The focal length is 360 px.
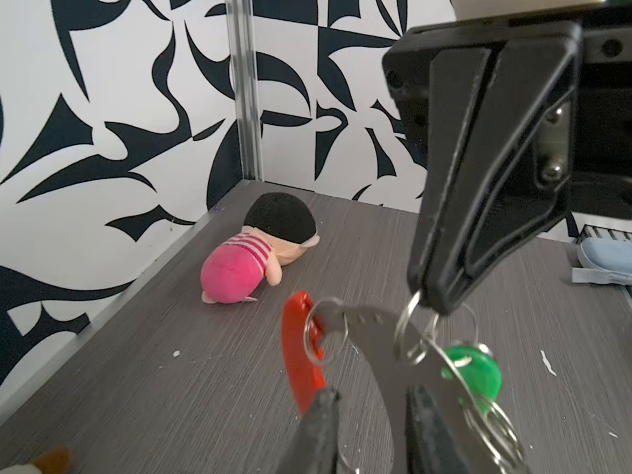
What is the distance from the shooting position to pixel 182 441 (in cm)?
39.2

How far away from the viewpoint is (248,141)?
0.800 meters

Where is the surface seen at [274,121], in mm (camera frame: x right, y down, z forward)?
(-83, -237, 779)

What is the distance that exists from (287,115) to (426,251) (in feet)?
2.355

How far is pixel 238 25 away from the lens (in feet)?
2.215

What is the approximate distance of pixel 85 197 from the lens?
0.494 metres

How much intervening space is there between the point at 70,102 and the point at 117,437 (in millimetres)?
343

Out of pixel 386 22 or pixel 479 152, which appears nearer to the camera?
pixel 479 152

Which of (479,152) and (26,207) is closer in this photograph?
(479,152)

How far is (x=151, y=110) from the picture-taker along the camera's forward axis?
561 mm

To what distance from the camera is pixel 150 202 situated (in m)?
0.597

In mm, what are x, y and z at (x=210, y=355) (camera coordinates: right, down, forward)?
(-121, 130, 465)

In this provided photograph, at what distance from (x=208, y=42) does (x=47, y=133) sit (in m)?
0.311

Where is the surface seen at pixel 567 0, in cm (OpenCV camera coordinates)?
(8.4, -7.4, 10.2)

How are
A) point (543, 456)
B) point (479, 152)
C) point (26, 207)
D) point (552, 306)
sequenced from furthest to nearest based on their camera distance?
1. point (552, 306)
2. point (26, 207)
3. point (543, 456)
4. point (479, 152)

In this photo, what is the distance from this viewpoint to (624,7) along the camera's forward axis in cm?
9.2

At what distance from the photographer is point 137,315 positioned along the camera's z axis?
20.31 inches

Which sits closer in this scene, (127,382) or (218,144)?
(127,382)

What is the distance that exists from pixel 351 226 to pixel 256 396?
0.332m

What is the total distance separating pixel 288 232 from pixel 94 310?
0.271 metres

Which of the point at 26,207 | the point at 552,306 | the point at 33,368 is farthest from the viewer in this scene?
the point at 552,306

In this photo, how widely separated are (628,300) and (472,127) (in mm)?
623

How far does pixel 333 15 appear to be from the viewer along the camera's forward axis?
62.5 centimetres
